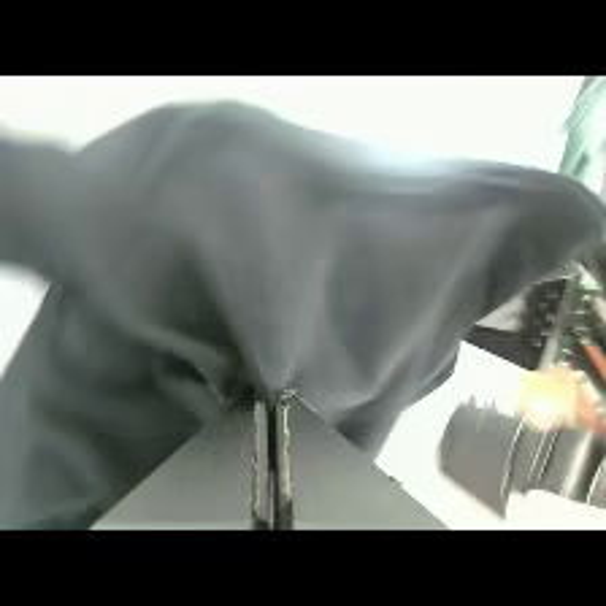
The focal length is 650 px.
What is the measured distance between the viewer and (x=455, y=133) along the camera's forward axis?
50.7 cm

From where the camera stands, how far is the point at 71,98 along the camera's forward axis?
244mm

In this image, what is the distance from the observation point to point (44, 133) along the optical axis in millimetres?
238

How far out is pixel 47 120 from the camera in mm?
238
